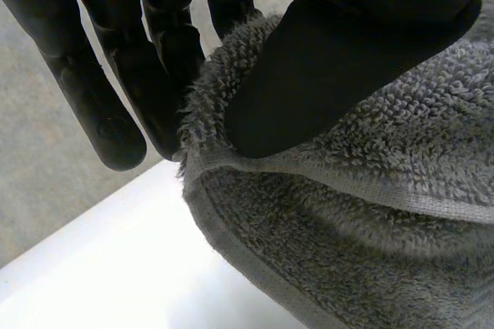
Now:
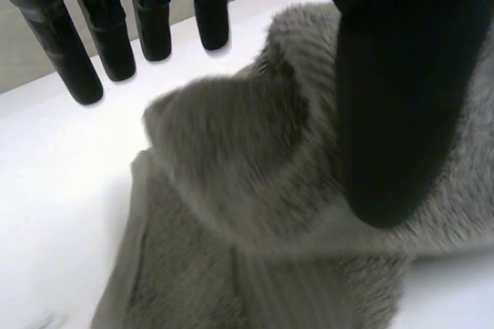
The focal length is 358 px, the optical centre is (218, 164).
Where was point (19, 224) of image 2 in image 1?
out of view
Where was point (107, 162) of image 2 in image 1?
[174, 315]
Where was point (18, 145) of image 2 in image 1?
[63, 308]
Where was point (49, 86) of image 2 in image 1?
[81, 230]
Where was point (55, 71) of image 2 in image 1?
[83, 212]
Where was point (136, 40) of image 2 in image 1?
[159, 163]
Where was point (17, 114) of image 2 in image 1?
[54, 268]
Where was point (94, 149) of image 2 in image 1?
[152, 299]
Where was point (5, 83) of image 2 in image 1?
[35, 235]
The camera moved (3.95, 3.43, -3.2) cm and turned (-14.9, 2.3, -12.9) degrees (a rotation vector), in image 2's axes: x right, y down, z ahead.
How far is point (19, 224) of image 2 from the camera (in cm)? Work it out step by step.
Match in image 1: out of view, so can't triangulate
Estimated depth ≈ 29.1 cm
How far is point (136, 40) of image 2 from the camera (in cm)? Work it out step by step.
Match in image 1: (159, 163)
Lens distortion: small
With the camera's turn undone = (159, 163) rotated by (14.9, -2.3, 12.9) degrees = (154, 52)
Shift in x = 154 - 136 = 18 px
Pixels from centre = 154 - 218 = -64 px
Depth = (focal length * move right - pixels from centre * move ahead) / shift = (358 * 3.95 - (-64) * (-3.2)) / 18 = (1414.1 - 204.8) / 18 = 1209.3 / 18 = 67.2 cm
